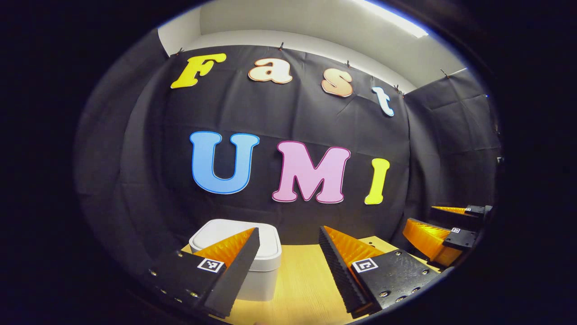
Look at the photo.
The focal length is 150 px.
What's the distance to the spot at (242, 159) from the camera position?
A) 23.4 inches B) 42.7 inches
A
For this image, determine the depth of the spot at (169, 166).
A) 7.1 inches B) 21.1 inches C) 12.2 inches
B
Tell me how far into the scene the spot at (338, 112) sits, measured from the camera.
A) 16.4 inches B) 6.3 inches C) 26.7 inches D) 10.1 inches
C
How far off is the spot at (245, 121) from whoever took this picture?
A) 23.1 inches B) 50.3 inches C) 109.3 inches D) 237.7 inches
A
